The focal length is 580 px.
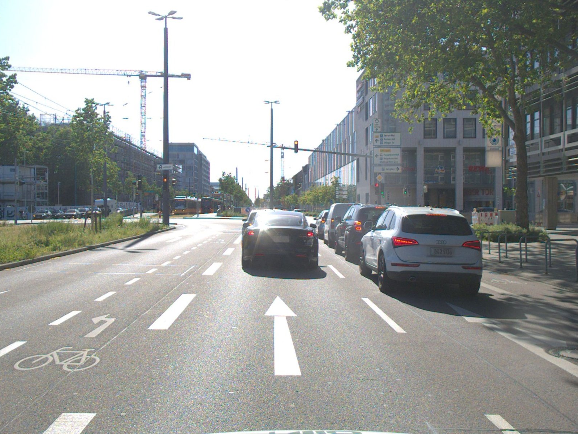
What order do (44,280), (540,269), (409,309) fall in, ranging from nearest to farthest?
(409,309), (44,280), (540,269)

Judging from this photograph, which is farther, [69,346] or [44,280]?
[44,280]

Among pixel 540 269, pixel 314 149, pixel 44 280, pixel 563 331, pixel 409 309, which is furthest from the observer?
pixel 314 149

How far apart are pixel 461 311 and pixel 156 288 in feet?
17.7

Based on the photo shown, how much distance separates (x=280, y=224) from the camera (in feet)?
47.7

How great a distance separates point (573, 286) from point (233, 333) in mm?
8873

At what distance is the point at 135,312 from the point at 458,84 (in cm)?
2787

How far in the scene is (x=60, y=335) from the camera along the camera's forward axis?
690 cm

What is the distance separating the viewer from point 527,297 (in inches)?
435

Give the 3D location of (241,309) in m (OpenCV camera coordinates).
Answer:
(-0.71, 1.33, 8.77)

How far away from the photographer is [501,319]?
868cm

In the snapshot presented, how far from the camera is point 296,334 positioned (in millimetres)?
7063

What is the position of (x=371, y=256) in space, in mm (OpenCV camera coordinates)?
(1837, 835, 13088)

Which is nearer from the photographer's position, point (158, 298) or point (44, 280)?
point (158, 298)

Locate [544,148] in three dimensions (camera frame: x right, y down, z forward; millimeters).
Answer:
(14604, -3716, 33399)

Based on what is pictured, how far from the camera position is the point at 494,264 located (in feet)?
57.4

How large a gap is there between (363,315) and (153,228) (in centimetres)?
2629

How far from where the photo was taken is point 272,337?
6.89m

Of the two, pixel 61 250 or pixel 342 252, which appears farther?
pixel 342 252

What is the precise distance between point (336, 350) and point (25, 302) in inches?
204

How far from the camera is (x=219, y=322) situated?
25.2 feet

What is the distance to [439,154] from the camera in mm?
79892

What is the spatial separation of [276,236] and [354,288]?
354 centimetres
